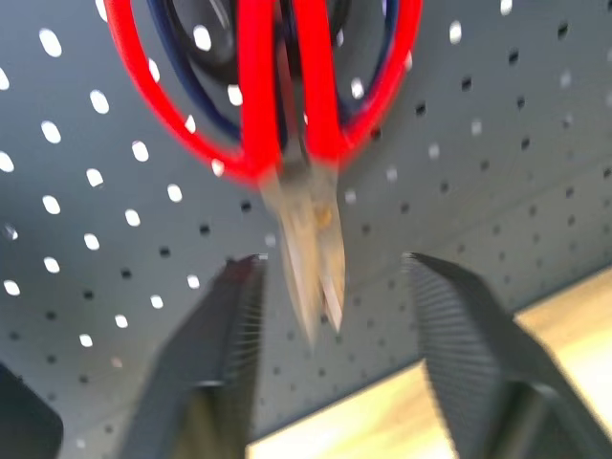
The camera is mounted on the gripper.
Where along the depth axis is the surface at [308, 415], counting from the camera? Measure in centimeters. Approximately 28.7 cm.
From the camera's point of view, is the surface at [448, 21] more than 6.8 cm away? Yep.
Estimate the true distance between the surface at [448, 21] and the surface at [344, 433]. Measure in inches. Approximately 10.1 in.
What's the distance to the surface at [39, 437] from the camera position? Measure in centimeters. Approximately 15.3 cm.
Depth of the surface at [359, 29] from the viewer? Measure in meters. Approximately 0.147 m.
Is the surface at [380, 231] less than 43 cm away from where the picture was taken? Yep.
